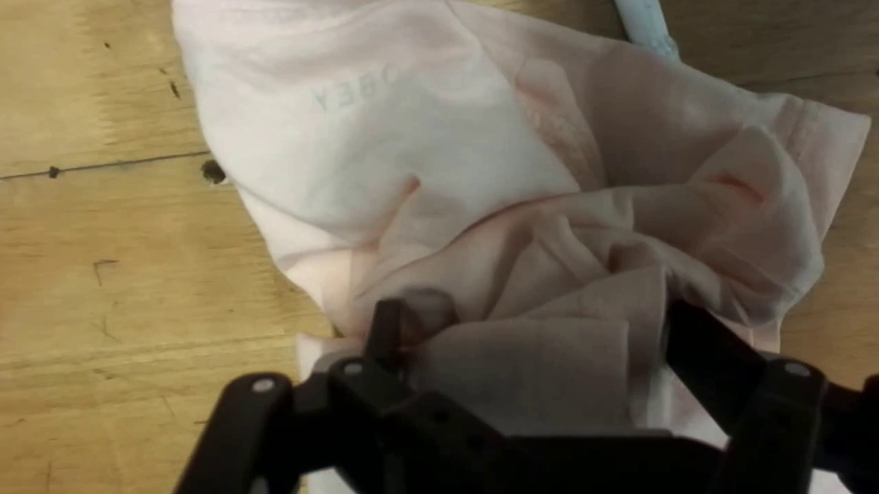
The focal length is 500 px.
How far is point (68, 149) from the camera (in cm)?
20.3
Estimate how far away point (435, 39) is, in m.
0.141
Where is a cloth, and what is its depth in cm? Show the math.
Position in the image: (492, 169)
Edge pixels: (202, 126), (790, 307)
Apparent size = sqrt((790 - 202)^2 + (307 - 126)^2) = 615 px
Actual size: about 18.0 cm
Distance from the camera = focal length * actual size / apparent size = 500 * 18.0 / 615 = 14.6 cm
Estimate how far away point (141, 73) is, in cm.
19.3
